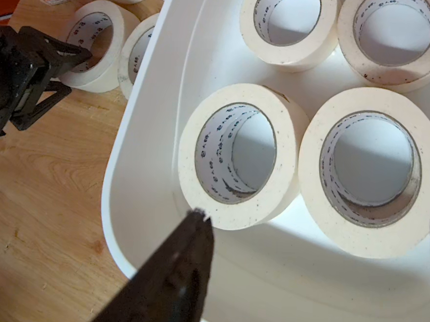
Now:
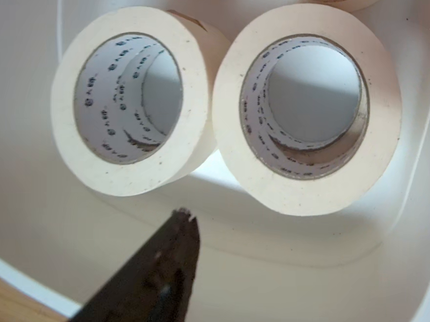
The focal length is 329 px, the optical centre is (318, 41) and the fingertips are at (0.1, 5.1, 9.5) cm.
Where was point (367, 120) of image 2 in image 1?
[419, 183]
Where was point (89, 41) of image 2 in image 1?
[209, 107]
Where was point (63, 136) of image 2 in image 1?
[186, 178]
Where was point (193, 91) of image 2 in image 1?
[284, 149]
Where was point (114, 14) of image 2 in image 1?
[228, 88]
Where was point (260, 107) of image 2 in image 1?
[330, 168]
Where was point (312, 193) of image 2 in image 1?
[376, 239]
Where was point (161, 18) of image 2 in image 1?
[263, 92]
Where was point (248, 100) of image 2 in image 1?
[325, 160]
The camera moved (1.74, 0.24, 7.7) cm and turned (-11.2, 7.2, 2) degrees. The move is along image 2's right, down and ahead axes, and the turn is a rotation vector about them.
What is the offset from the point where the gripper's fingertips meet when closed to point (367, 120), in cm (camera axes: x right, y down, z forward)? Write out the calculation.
Match in image 1: (419, 183)
Lens distortion: small, but non-square pixels can throw off triangulation
Depth: about 19.7 cm
Right of the camera: about 2.9 cm
Down from the camera: about 4.4 cm
From the fingertips = (right, down, depth) - fingertips = (2.9, 4.4, 19.7) - (0.1, 5.1, 9.5) = (2.8, -0.7, 10.2) cm
Between the fingers? no
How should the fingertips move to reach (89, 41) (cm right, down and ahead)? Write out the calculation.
Match in image 1: (209, 107)
Lens distortion: small
Without the rotation = (209, 107) rotated by (11.2, -7.2, -2) degrees = (165, 48)
Parallax in x = 165 - 89 = 76 px
Pixels from centre = 165 - 318 = -153 px
Depth = (focal length * move right - pixels from centre * move ahead) / parallax = (329 * 1.74 - (-153) * 7.7) / 76 = (572.46 - (-1178.1)) / 76 = 1750.56 / 76 = 23.0 cm
Right of the camera = (x - centre x) * depth / focal length = (89 - 318) * 23.0 / 329 = -16.0 cm
Down from the camera = (y - centre y) * depth / focal length = (41 - 41) * 23.0 / 329 = 0.0 cm
From the fingertips = (right, down, depth) - fingertips = (-16.0, 0.0, 23.0) - (0.1, 5.1, 9.5) = (-16.1, -5.1, 13.5) cm
Between the fingers? no
